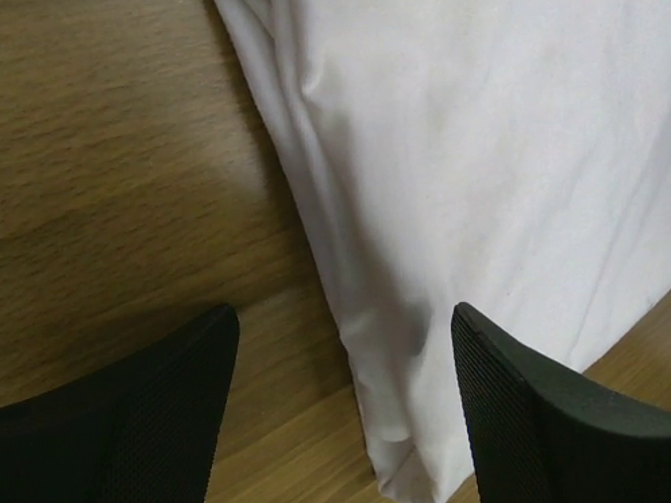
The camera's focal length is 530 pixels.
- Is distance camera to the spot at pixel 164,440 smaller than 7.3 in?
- yes
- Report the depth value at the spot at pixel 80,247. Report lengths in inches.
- That's 5.0 in.
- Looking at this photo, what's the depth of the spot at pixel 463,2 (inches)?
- Estimated at 5.1 in.
